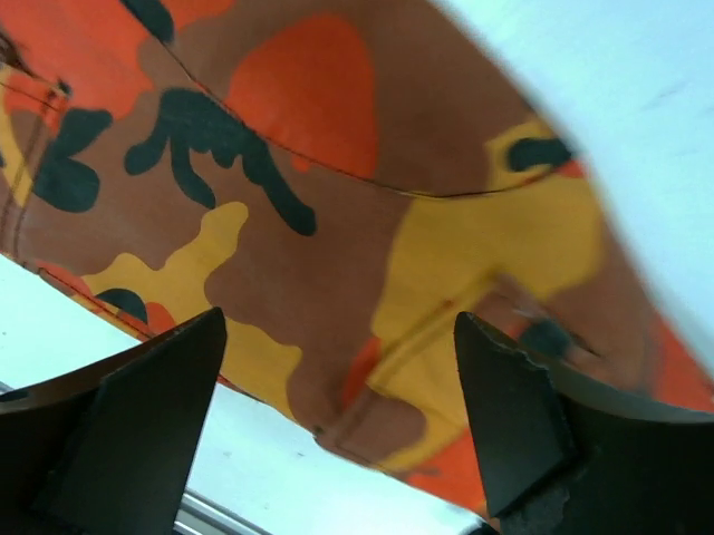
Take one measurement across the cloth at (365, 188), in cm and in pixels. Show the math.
Actual size ~ 21.1 cm
Endpoints: (246, 392), (458, 30)
Size in pixels = sqrt((458 - 246)**2 + (392 - 30)**2) = 420 px
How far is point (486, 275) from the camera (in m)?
0.210
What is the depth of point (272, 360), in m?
0.242
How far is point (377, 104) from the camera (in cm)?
18.5
